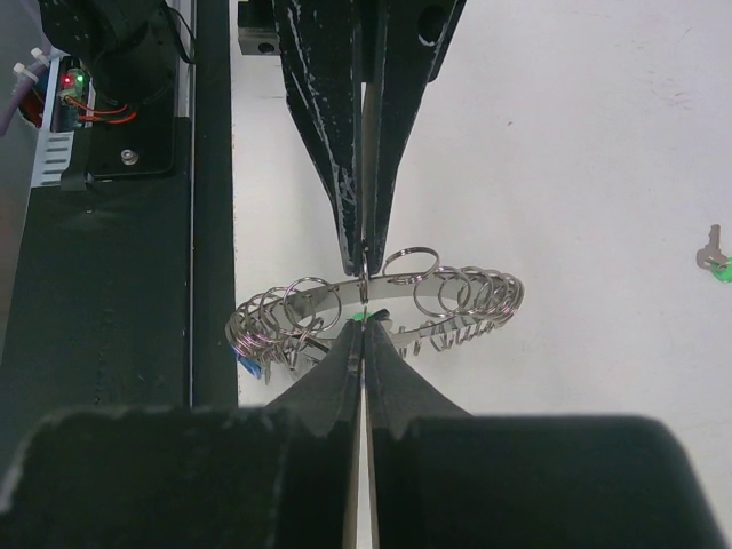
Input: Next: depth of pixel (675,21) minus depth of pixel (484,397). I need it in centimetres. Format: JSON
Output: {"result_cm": 17.4}
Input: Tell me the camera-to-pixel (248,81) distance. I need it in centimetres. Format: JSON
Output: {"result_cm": 43.6}
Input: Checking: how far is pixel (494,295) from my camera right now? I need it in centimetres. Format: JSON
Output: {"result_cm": 19.8}
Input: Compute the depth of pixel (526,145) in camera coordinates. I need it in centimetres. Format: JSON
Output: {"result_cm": 43.5}
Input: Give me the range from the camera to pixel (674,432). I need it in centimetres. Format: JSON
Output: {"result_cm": 34.6}
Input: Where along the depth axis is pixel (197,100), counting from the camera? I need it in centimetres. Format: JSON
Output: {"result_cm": 42.9}
